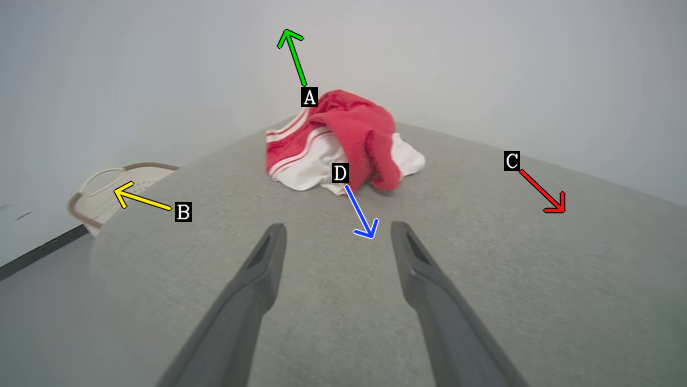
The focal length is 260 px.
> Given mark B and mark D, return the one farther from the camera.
mark B
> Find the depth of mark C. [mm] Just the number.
295
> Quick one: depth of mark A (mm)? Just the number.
707
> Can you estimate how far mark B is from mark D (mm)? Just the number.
837
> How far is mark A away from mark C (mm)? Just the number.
728
